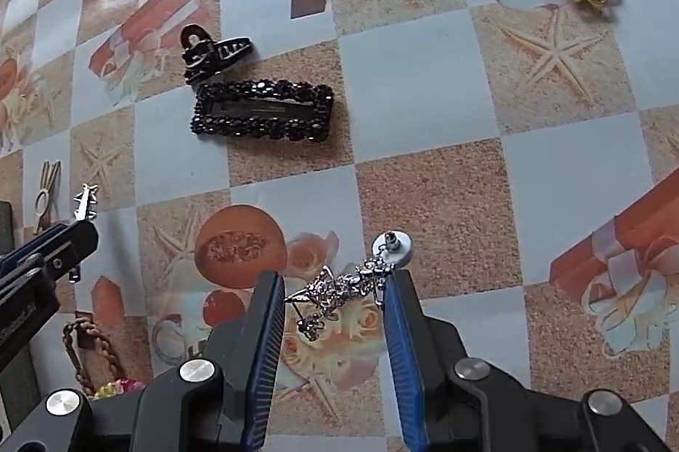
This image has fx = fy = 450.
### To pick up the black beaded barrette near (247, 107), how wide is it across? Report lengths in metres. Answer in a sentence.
Measured across, the black beaded barrette near (247, 107) comes to 0.029 m.

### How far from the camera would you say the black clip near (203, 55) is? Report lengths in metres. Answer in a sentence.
The distance between the lens and the black clip near (203, 55) is 0.220 m.

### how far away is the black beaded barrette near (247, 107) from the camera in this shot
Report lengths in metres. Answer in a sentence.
The black beaded barrette near (247, 107) sits 0.222 m from the camera.

